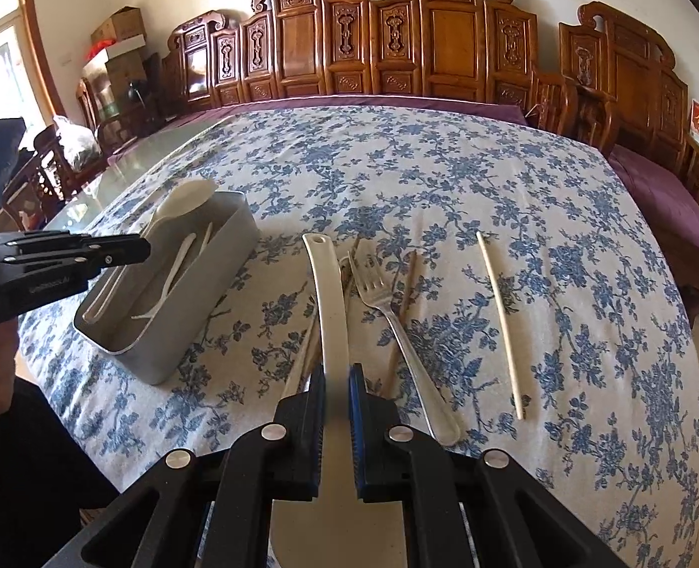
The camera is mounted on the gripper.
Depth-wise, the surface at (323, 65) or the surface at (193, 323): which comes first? The surface at (193, 323).
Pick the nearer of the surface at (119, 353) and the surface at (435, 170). The surface at (119, 353).
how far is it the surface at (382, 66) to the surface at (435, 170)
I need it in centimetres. Roughly 103 centimetres.
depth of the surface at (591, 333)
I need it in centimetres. Roughly 21 centimetres.
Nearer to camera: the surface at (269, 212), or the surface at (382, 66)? The surface at (269, 212).
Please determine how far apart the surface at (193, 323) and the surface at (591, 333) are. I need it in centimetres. Roughly 35 centimetres.
